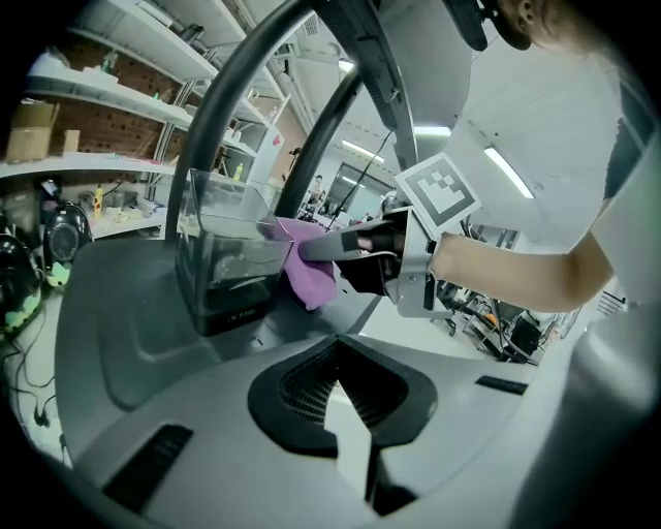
Of point 444,258 and point 341,155, the one farther from the camera is point 341,155.
Point 372,190 has a depth from the camera of 5185mm.
The estimated depth of point 311,284 from the camera is 168mm.
The distance from point 283,302 to point 341,155 is 6080mm.
The estimated depth of point 197,303 from the camera is 88mm.
